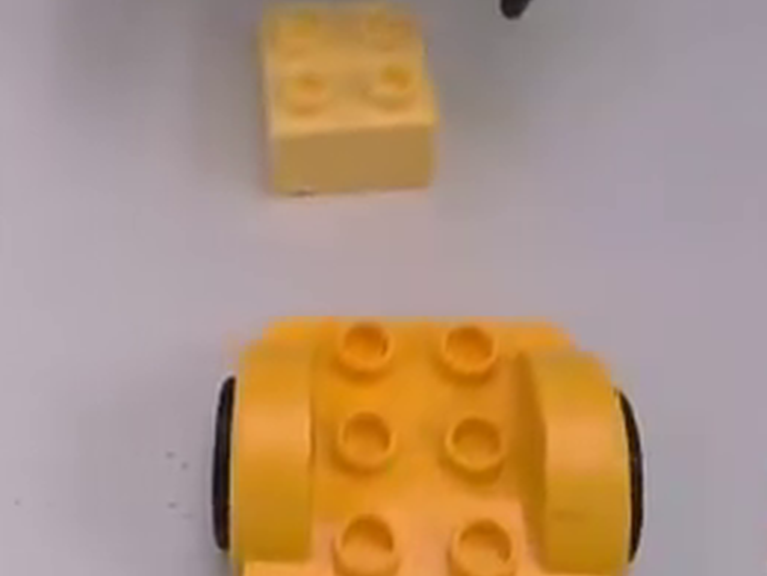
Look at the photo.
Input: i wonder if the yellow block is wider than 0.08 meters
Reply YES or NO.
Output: NO
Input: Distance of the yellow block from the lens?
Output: I'd say 0.227 meters.
